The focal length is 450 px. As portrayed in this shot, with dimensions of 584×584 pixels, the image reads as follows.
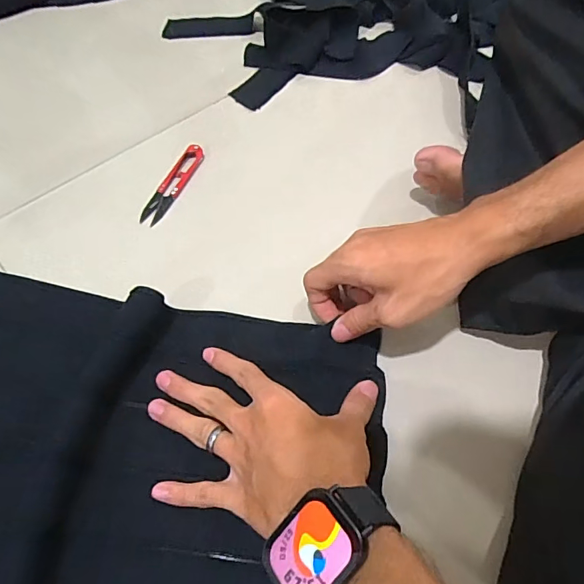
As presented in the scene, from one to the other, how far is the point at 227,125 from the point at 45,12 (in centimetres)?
35.5

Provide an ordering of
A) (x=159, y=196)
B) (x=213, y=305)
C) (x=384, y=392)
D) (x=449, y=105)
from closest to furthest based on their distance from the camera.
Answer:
(x=384, y=392), (x=213, y=305), (x=159, y=196), (x=449, y=105)

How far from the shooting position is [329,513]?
0.695 feet

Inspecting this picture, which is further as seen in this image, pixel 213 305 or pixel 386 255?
pixel 213 305

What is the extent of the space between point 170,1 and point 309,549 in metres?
0.724

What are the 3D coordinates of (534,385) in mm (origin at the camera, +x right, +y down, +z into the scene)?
(194, 75, 362)

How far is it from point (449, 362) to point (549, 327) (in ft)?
0.256

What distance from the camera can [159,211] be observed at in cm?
45.4

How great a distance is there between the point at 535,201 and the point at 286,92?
368 mm

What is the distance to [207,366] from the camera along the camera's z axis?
1.184 ft

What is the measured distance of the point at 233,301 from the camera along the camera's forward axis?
40.2 cm

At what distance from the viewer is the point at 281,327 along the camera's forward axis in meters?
0.384

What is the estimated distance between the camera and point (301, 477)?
24.3 centimetres

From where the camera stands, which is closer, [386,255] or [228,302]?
[386,255]

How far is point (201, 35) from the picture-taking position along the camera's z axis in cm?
61.4

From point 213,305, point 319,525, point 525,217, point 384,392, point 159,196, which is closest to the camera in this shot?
point 319,525

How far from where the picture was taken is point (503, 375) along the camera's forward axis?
36.8 centimetres

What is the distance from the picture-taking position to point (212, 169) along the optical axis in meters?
0.486

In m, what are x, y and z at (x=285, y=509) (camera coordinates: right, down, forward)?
(-0.003, 0.116, 0.241)

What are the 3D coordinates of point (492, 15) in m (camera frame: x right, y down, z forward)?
(0.275, -0.379, 0.621)

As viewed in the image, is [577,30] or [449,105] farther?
[449,105]

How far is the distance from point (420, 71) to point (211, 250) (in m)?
0.368

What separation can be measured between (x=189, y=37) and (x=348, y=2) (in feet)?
0.709
